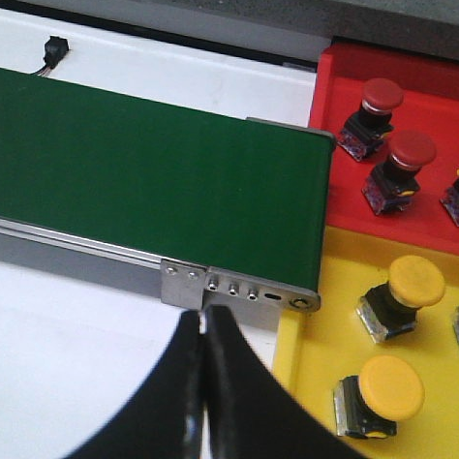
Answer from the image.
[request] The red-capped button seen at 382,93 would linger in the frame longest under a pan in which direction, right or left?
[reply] right
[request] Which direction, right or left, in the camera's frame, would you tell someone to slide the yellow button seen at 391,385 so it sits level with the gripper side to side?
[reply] left
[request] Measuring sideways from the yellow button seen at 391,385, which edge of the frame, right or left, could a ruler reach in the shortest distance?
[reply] right
